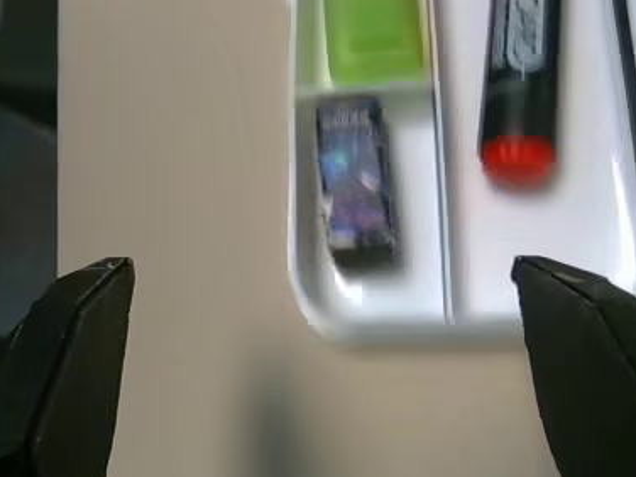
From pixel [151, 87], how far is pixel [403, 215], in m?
about 0.085 m

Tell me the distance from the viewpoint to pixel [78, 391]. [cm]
about 9.1 cm

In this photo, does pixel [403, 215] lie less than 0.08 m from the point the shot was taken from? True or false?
false

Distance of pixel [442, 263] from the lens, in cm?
about 15.8 cm

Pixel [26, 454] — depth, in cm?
about 7.4 cm

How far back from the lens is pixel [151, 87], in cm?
about 19.4 cm

